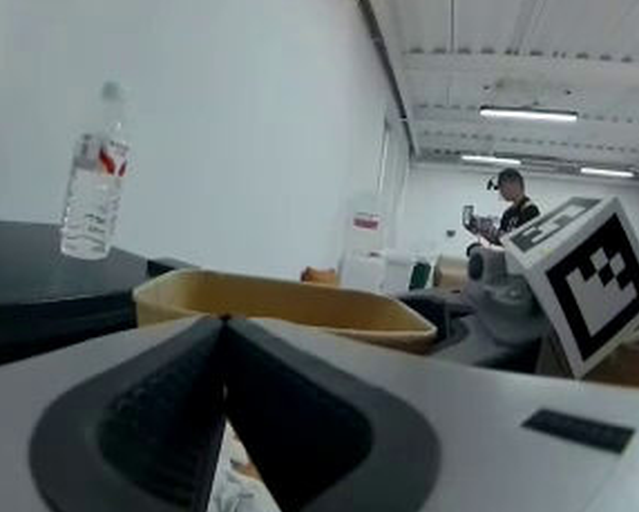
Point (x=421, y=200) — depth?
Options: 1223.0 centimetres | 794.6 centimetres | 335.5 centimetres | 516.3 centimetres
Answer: 516.3 centimetres
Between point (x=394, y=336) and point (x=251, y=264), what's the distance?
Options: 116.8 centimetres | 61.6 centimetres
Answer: 116.8 centimetres
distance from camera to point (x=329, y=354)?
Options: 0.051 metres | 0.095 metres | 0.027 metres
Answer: 0.095 metres
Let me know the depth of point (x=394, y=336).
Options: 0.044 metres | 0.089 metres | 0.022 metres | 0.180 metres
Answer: 0.180 metres
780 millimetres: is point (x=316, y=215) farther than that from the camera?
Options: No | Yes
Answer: Yes
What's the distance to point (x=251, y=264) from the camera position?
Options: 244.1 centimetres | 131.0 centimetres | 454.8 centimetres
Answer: 131.0 centimetres
